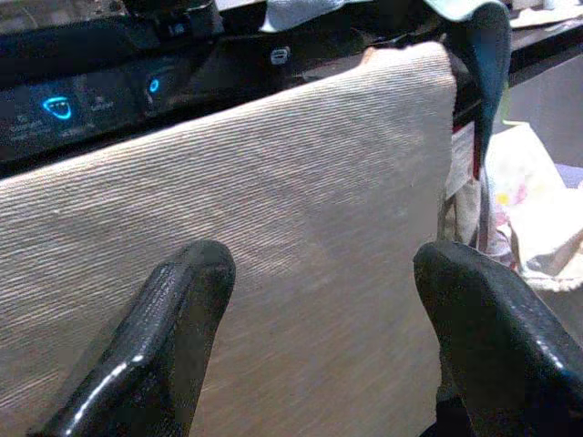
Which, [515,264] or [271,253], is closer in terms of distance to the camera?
[271,253]

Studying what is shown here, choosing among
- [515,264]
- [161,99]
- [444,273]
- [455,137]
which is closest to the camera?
[444,273]

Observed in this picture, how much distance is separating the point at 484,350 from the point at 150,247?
0.122m

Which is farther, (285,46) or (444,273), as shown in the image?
(285,46)

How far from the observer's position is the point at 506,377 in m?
0.065

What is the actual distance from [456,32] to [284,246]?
22.1 centimetres

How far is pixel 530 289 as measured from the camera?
69 mm

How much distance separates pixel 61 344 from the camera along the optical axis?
0.136 meters

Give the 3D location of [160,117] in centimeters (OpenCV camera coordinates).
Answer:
(-20.6, -16.1, 57.6)

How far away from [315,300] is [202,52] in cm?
48.7

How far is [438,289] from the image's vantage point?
92mm

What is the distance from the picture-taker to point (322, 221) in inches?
7.80

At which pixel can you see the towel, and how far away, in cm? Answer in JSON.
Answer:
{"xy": [301, 164], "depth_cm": 18.4}

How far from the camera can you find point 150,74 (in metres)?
0.544

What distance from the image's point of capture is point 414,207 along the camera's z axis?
0.251m

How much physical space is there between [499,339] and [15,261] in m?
0.144

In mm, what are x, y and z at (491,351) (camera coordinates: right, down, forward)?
(37, 24, 69)

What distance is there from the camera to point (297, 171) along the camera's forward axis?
0.184 meters
